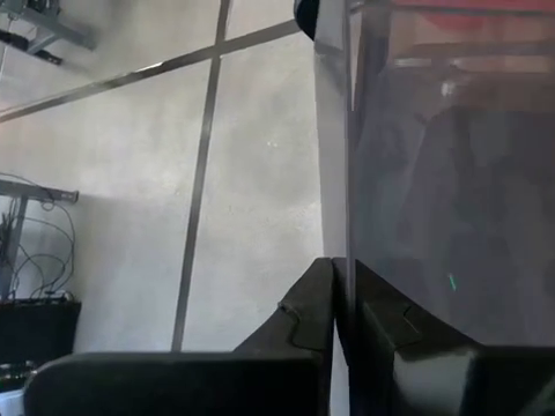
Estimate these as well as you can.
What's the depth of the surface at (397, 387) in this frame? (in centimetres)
5.8

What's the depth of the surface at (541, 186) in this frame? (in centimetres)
20.3

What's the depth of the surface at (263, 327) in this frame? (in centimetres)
6.6

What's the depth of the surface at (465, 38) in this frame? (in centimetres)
21.9

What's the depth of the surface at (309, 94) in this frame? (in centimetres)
149.4

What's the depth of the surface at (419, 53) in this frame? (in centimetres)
21.3

